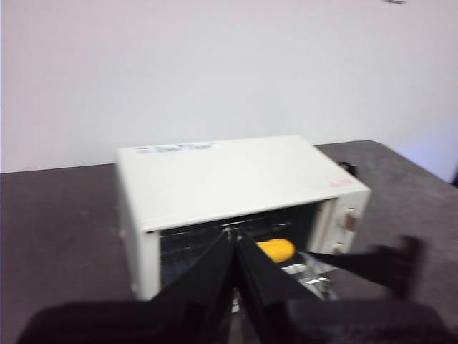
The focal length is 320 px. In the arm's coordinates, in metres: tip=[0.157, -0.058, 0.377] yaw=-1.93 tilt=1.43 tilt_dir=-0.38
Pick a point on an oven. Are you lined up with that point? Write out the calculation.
Oven: at (229, 172)
Spot straight below the gripper: below the picture
Error right in the picture ≈ 0.012 m
Error up in the picture ≈ 0.352 m
Picture right, in the arm's axes = (cos(yaw), sin(yaw)) = (cos(-1.93), sin(-1.93)) = (-0.352, -0.936)
Picture up, in the arm's axes = (-sin(yaw), cos(yaw)) = (0.936, -0.352)
Move = error right × picture right + error up × picture up = 0.012 × (-0.352, -0.936) + 0.352 × (0.936, -0.352) = (0.325, -0.135) m
Goal = tip + move = (0.157, -0.058) + (0.325, -0.135) = (0.482, -0.193) m
Distance to move = √(0.325² + (-0.135)²) = 0.352 m
Lined up (within 0.02 m)? 0.352 ≥ 0.02, so no
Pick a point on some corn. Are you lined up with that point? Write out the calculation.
Corn: at (276, 249)
Spot straight below the gripper: below the picture
Error right in the picture ≈ 0.102 m
Error up in the picture ≈ 0.306 m
Picture right, in the arm's axes = (cos(yaw), sin(yaw)) = (cos(-1.93), sin(-1.93)) = (-0.352, -0.936)
Picture up, in the arm's axes = (-sin(yaw), cos(yaw)) = (0.936, -0.352)
Move = error right × picture right + error up × picture up = 0.102 × (-0.352, -0.936) + 0.306 × (0.936, -0.352) = (0.251, -0.203) m
Goal = tip + move = (0.157, -0.058) + (0.251, -0.203) = (0.408, -0.261) m
Distance to move = √(0.251² + (-0.203)²) = 0.323 m
Lined up (within 0.02 m)? 0.323 ≥ 0.02, so no
